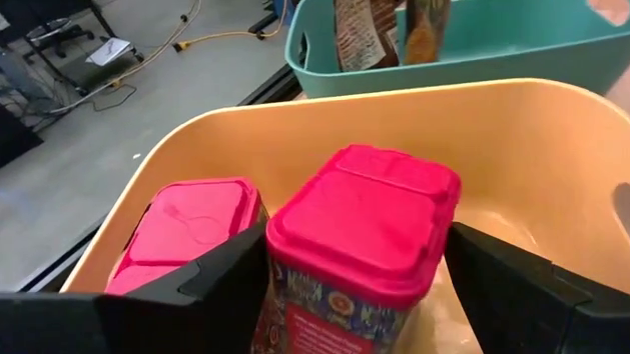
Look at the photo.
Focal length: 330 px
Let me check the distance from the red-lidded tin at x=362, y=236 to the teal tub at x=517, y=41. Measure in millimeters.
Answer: 284 millimetres
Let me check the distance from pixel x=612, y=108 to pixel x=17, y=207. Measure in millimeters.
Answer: 2412 millimetres
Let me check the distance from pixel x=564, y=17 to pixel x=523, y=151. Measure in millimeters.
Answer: 155 millimetres
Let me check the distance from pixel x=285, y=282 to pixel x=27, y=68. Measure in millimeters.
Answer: 3424 millimetres
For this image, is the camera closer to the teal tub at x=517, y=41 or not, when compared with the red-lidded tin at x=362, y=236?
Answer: nope
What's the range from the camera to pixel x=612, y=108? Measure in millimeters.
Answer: 122 millimetres
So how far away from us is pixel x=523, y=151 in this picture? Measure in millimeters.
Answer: 160 millimetres
